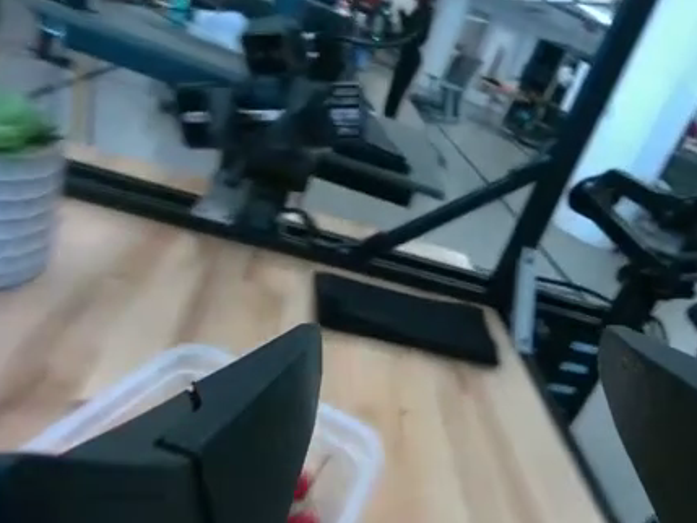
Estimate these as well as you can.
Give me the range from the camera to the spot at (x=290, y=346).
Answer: 3.7 inches
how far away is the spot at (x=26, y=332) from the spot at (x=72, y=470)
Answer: 20.5 inches
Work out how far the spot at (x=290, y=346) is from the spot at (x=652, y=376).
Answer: 2.4 inches
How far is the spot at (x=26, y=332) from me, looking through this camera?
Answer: 19.4 inches
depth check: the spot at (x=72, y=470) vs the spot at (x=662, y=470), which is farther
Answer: The spot at (x=662, y=470)
